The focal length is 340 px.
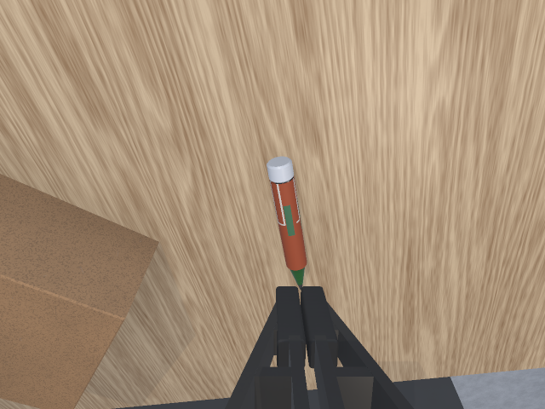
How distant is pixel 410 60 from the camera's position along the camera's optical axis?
0.163 meters

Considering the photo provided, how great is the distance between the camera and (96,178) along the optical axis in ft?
0.657

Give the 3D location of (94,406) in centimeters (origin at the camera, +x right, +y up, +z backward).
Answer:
(-18.0, -20.4, -34.7)

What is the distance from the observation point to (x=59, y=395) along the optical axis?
21.6 centimetres

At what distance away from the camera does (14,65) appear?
16.6cm

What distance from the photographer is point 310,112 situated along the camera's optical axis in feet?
0.581

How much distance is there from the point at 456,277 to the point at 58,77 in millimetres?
270

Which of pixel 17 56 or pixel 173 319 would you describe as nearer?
pixel 17 56

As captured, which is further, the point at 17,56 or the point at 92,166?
the point at 92,166

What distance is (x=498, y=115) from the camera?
0.177m

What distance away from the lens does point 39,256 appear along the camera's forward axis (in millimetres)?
174

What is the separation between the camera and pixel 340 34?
0.515 ft

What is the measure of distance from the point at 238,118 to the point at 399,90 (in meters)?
0.082

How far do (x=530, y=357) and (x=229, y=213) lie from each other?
0.287 metres

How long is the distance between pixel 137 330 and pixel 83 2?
23.0 centimetres

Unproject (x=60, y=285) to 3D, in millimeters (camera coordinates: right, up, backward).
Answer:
(-105, -40, -169)

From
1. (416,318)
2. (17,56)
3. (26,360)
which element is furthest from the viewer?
(416,318)
